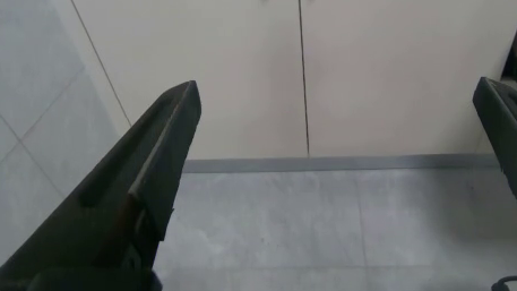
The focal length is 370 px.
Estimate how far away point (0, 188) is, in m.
0.565
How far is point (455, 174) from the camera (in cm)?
104.0
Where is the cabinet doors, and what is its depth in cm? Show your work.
Position in the image: (405, 14)
Endpoints: (302, 27), (516, 27)
Apparent span = 516 - 302 = 214 px
Real span: about 40.5 cm
Depth = focal length * real span / apparent span = 370 * 40.5 / 214 = 70.0 cm
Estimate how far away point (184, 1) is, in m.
0.664
